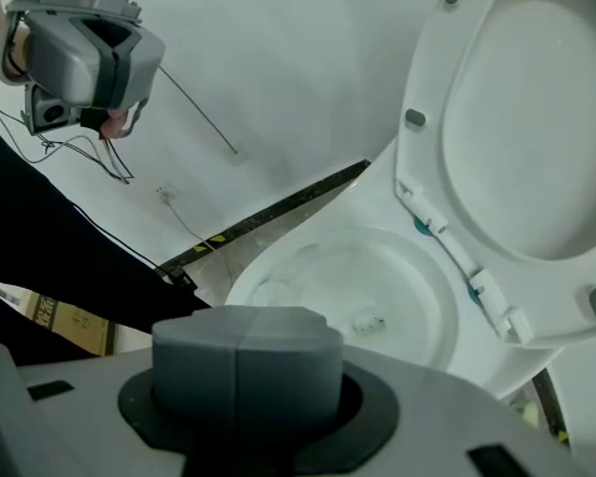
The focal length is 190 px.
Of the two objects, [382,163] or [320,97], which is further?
[320,97]

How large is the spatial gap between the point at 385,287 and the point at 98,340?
145.9 centimetres

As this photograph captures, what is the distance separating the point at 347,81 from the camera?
649mm

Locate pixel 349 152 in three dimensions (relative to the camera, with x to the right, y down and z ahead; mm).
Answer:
(261, -422, 897)

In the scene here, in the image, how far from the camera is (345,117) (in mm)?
759

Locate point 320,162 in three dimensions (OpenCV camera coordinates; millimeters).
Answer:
(112, -357, 867)

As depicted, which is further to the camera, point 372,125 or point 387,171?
point 372,125

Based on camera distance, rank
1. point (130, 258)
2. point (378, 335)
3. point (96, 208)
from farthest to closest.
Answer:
point (96, 208) → point (378, 335) → point (130, 258)

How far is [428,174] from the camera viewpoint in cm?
27.0

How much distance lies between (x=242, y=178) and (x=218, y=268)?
0.451 metres

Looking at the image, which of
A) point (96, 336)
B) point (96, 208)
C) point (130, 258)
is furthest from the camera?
point (96, 336)

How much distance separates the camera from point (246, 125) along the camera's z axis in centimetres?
61.2

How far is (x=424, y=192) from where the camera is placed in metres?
0.289

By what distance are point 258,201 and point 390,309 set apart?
68.6 cm

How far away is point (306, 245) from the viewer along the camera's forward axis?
37.6 centimetres

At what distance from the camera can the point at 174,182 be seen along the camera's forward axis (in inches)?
24.32

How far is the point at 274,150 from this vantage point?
72.7 centimetres

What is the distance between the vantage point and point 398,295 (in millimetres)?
381

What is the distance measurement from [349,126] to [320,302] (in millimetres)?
774

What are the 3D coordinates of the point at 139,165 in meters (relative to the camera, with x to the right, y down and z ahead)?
(-0.557, -0.276, 0.509)

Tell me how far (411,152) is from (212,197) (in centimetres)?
71.5

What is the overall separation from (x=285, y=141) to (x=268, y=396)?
2.655ft
